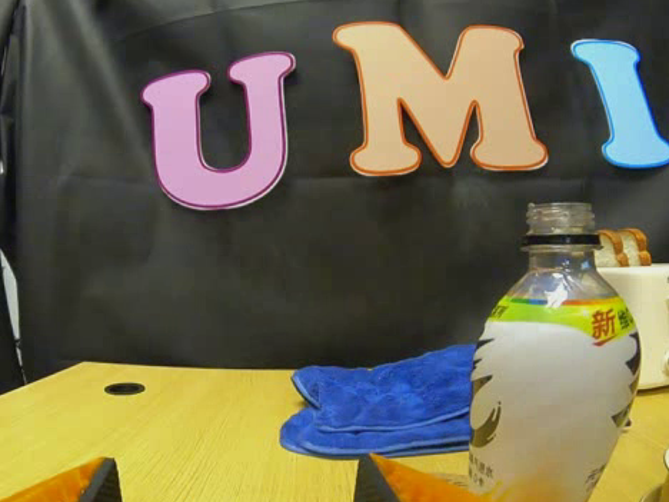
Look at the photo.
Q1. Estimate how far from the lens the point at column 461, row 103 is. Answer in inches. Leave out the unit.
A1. 29.9

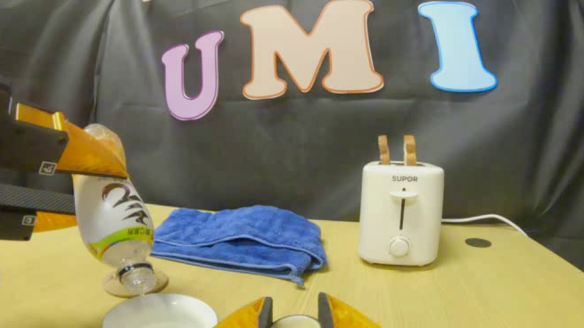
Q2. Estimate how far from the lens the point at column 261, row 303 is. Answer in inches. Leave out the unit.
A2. 5.1

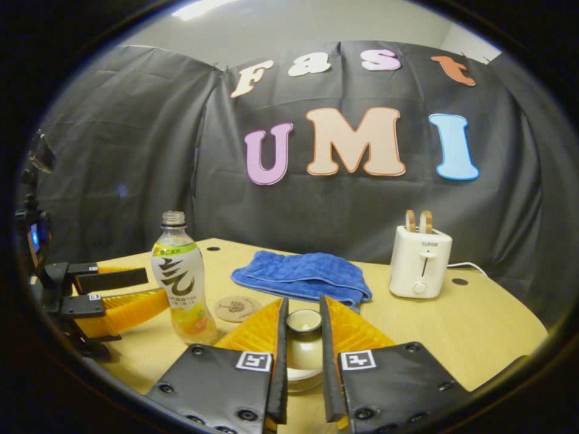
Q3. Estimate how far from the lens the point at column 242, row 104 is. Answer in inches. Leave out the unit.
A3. 39.6

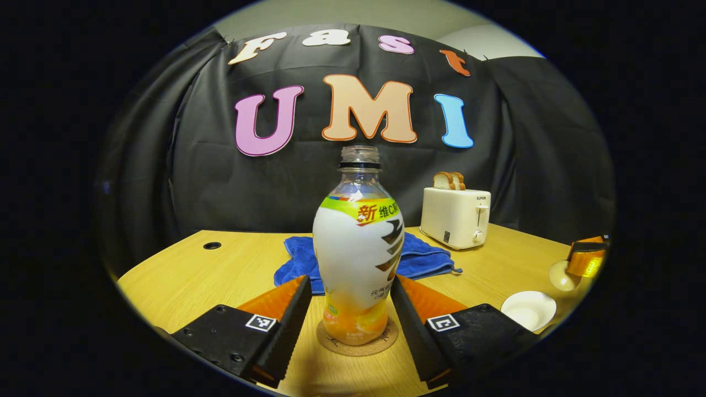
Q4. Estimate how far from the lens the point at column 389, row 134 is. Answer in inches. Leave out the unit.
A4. 23.9

